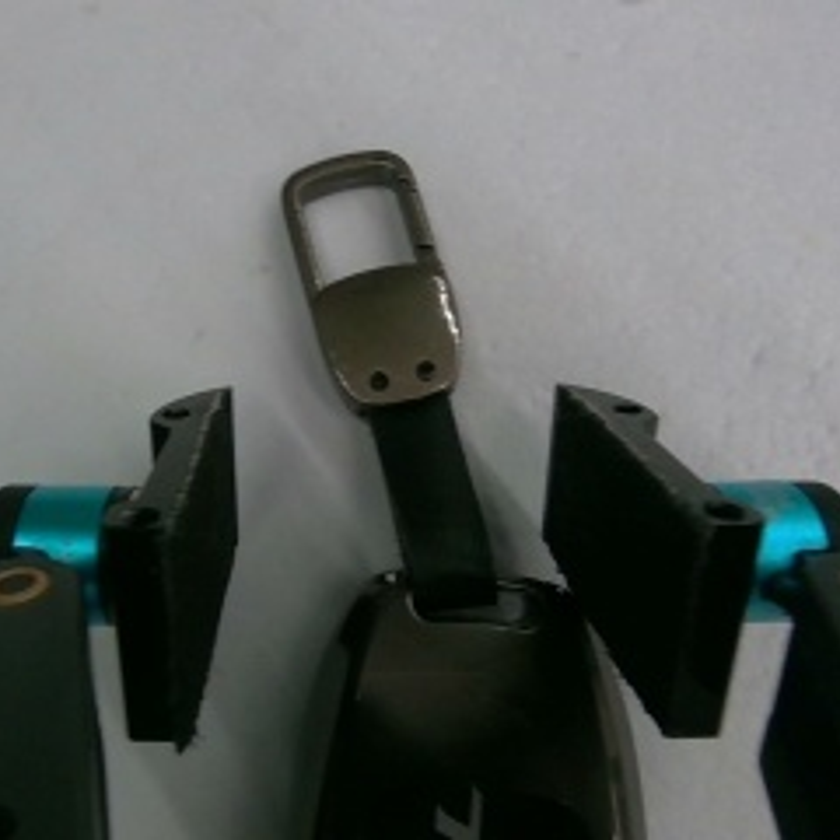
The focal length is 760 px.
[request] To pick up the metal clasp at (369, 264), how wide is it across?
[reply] about 1.9 cm
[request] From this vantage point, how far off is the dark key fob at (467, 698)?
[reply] about 8.8 cm
